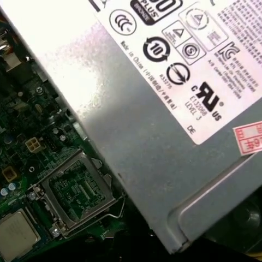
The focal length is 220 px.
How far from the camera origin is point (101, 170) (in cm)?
18.7

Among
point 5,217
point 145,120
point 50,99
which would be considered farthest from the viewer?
point 50,99

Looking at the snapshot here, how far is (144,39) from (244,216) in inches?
8.07

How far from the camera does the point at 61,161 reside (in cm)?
18.5

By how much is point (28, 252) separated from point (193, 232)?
0.562 feet

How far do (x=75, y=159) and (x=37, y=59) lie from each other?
0.143 m

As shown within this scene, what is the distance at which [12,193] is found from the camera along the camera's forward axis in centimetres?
17.6

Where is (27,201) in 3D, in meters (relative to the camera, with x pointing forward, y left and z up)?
(0.174, 0.086, -0.058)

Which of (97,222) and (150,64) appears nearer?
(150,64)

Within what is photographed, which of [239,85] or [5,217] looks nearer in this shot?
[239,85]

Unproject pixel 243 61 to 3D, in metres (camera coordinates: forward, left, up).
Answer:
(0.056, -0.029, 0.018)

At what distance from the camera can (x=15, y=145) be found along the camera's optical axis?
0.604 feet

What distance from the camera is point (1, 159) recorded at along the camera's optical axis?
0.595ft

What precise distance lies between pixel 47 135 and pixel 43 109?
0.082 feet

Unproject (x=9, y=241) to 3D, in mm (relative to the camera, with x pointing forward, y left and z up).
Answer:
(167, 98, -89)

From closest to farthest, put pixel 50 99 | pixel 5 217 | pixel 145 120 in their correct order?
pixel 145 120, pixel 5 217, pixel 50 99

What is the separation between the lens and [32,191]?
178 mm

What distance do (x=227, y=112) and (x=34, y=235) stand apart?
7.01 inches

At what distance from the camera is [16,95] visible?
0.623 feet

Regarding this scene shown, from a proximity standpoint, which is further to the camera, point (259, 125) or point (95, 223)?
point (95, 223)

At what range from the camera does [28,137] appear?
186mm

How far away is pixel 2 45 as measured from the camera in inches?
6.39

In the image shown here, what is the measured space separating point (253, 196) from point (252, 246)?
0.044m
